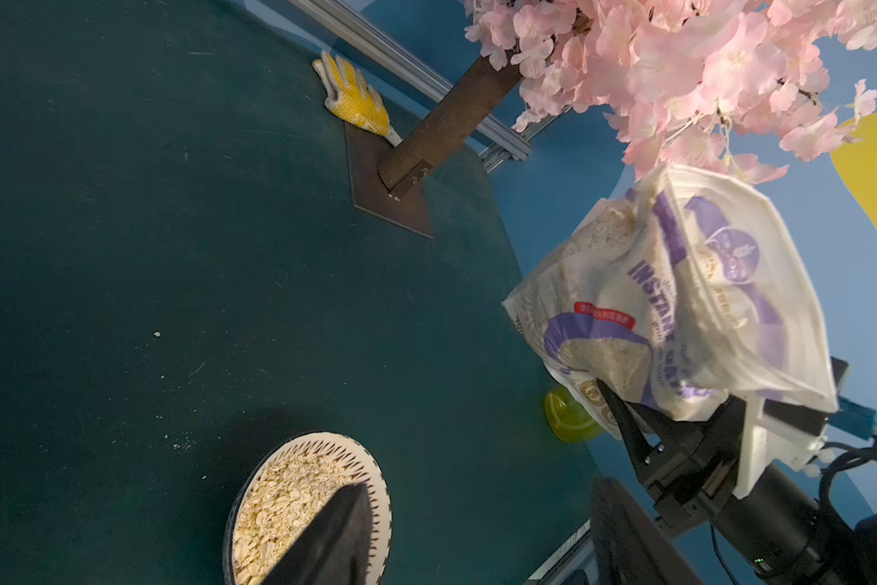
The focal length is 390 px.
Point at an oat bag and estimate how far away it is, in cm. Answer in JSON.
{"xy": [672, 304], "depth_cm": 19.3}
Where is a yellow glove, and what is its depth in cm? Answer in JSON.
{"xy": [354, 101], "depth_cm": 54.1}
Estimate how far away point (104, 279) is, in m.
0.27
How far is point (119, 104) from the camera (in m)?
0.33
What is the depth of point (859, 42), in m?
0.38
